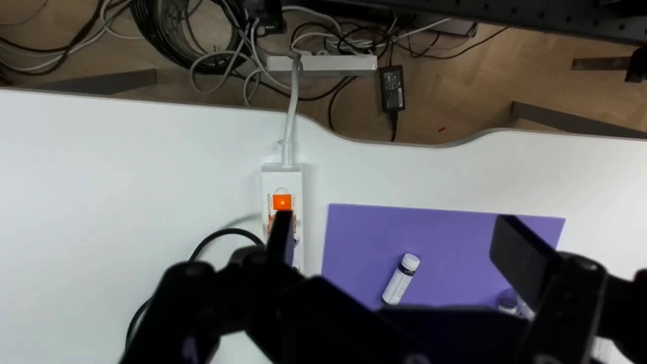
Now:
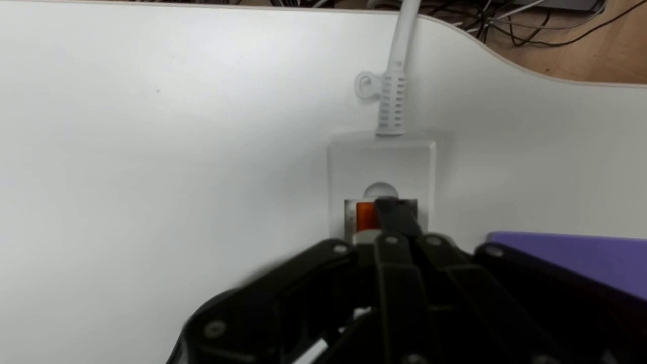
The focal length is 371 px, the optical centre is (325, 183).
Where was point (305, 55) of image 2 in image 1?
[248, 131]
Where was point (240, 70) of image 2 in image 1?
[219, 136]
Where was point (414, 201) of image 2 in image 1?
[294, 194]
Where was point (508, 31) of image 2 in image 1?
[407, 47]
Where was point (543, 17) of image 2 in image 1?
[434, 37]
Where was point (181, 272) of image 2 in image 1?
[190, 226]
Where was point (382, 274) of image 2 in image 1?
on the gripper
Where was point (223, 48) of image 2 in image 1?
[211, 127]
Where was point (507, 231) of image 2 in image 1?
[339, 204]
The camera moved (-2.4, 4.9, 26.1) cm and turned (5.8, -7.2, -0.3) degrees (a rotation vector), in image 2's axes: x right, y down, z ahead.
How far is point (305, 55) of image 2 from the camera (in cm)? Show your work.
Match in image 1: (248, 131)
Lens distortion: small
Corrected for the turn = (248, 131) rotated by (-5.8, 7.2, 0.3) degrees = (296, 169)
Shift in y = 169 - 55 = 114 px
Pixels from centre = 169 - 183 = -14 px
Depth = (focal length * move down - pixels from centre * move ahead) / shift = (371 * 4.9 - (-14) * 26.1) / 114 = (1817.9 - (-365.4)) / 114 = 2183.3 / 114 = 19.2 cm
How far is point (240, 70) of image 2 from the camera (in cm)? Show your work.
Match in image 1: (219, 136)
Lens distortion: small
Corrected for the turn = (219, 136) rotated by (-5.8, 7.2, 0.3) degrees = (269, 174)
Shift in y = 174 - 70 = 104 px
Pixels from centre = 174 - 183 = -9 px
Depth = (focal length * move down - pixels from centre * move ahead) / shift = (371 * 4.9 - (-9) * 26.1) / 104 = (1817.9 - (-234.9)) / 104 = 2052.8 / 104 = 19.7 cm
